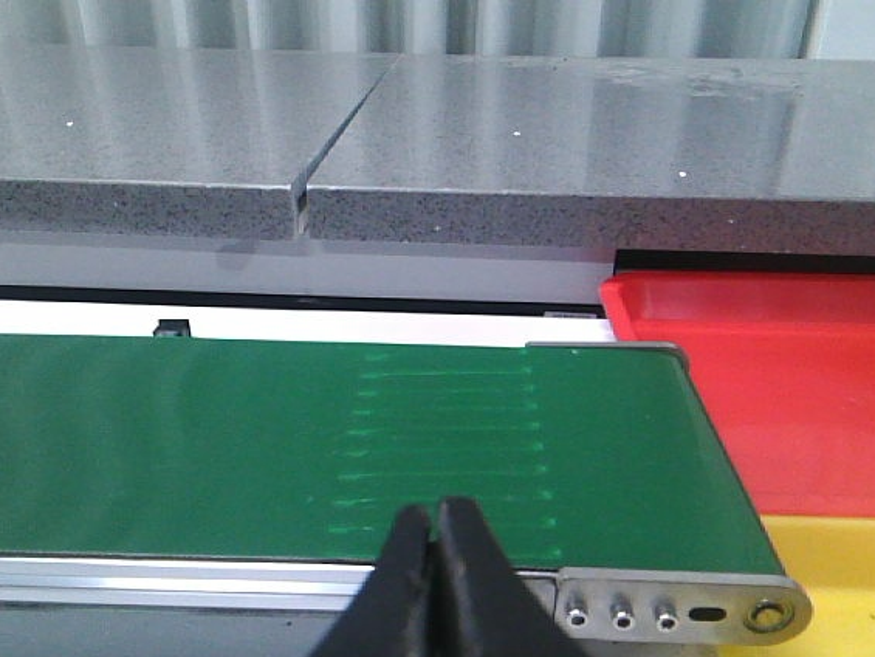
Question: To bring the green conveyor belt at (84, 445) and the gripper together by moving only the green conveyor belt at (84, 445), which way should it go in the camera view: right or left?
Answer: right

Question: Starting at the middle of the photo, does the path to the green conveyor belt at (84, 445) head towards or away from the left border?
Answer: towards

